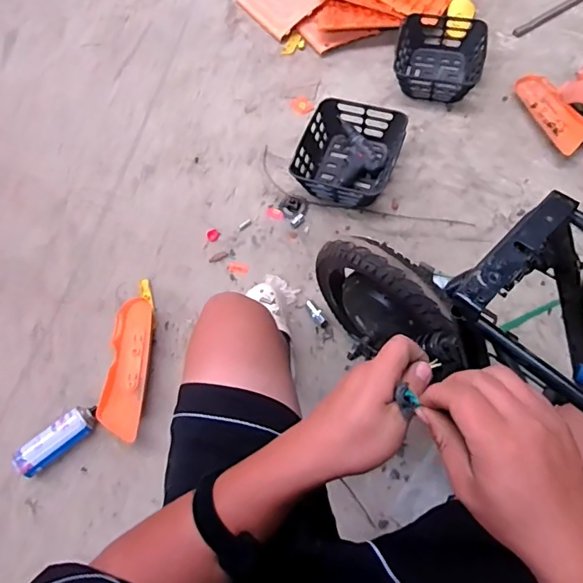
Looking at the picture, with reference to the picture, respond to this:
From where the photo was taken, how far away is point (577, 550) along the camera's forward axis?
30.9 centimetres

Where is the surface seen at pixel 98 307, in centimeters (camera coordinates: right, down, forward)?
(-52.1, 4.0, 134.5)

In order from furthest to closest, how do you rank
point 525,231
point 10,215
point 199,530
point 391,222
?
point 10,215
point 391,222
point 525,231
point 199,530

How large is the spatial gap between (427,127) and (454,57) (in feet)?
1.28

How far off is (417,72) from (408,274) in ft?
4.10

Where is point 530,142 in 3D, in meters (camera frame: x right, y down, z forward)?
(0.776, -0.484, 1.528)

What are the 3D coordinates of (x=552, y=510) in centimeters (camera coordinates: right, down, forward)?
(16.2, 13.5, 30.7)

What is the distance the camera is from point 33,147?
65.89 inches

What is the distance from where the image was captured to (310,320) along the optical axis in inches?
49.44

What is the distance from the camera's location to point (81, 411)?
117.3 cm

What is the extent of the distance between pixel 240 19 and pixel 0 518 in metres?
1.88

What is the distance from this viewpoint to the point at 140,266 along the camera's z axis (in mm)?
1412

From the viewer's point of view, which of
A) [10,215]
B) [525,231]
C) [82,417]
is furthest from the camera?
[10,215]

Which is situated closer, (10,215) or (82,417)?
(82,417)

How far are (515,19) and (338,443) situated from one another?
6.836 ft

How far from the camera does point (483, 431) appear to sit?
324mm

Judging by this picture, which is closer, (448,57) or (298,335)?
(298,335)

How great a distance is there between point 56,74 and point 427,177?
4.834 ft

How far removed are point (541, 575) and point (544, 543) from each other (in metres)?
0.03

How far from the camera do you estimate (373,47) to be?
1770 millimetres

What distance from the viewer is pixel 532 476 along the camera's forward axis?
0.31 metres

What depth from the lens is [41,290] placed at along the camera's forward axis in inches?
54.02
